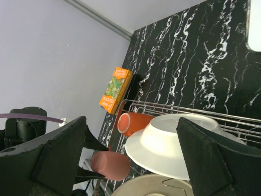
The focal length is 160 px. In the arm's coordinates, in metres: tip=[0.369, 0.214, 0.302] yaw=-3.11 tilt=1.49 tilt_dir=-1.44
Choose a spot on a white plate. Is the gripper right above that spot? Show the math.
White plate: at (171, 147)
Going straight down, the gripper lands at: (248, 161)
Error right in the image ≈ -0.035 m
Error up in the image ≈ 0.002 m
Image right, in the arm's axes = (cos(yaw), sin(yaw)) = (cos(-3.11), sin(-3.11)) = (-1.000, -0.032)
Image up, in the arm's axes = (-sin(yaw), cos(yaw)) = (0.032, -1.000)
Move = error right * image right + error up * image up = -0.035 * (-1.000, -0.032) + 0.002 * (0.032, -1.000) = (0.035, -0.001) m
Target = tip + move = (0.369, 0.214) + (0.035, -0.001) = (0.404, 0.213) m
Length of the move = sqrt(0.035^2 + (-0.001)^2) = 0.035 m
Lined up (within 0.02 m)? 0.035 >= 0.02, so no
